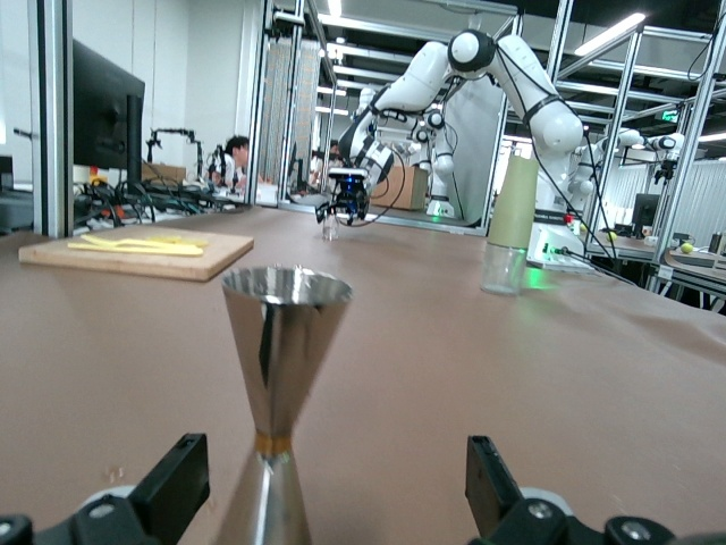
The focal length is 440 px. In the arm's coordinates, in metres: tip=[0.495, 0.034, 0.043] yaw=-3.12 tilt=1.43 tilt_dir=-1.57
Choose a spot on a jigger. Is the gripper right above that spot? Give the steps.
Jigger: pixel (286, 311)
Going straight down, the gripper lands at: (339, 443)
Offset right in the image ≈ -0.021 m
Offset up in the image ≈ -0.014 m (as if seen from straight overhead; perspective puts the point's pixel above the landing spot)
Image right, in the arm's axes = (cos(yaw), sin(yaw)) = (cos(-3.12), sin(-3.12)) = (-1.000, -0.022)
Image up, in the arm's axes = (-sin(yaw), cos(yaw)) = (0.022, -1.000)
Move = offset right × image right + offset up × image up = -0.021 × (-1.000, -0.022) + (-0.014) × (0.022, -1.000) = (0.021, 0.014) m
Goal = tip + move = (0.495, 0.034) + (0.021, 0.014) = (0.516, 0.048) m
Length of the move = √(0.021² + 0.014²) = 0.025 m
Lined up (within 0.02 m)? 0.025 ≥ 0.02, so no
